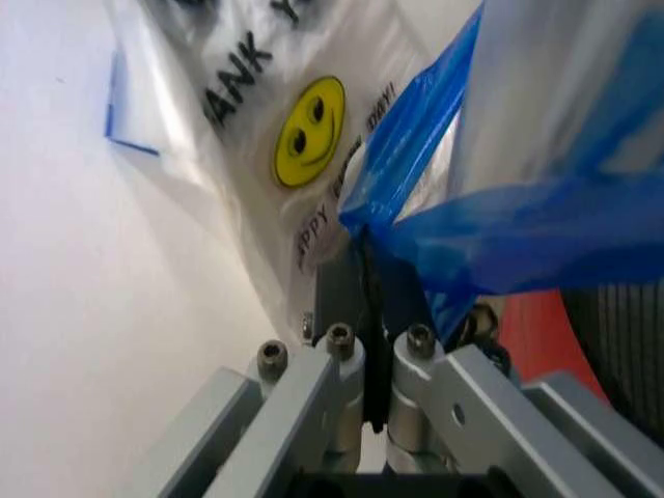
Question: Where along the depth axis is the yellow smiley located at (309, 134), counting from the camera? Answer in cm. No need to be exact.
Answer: It's roughly 36 centimeters from the lens.

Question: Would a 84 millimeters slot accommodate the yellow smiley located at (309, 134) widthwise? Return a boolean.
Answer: True

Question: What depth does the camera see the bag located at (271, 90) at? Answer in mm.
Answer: 342 millimeters, roughly.

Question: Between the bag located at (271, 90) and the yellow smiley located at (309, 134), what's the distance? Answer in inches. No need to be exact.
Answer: Roughly 2 inches.

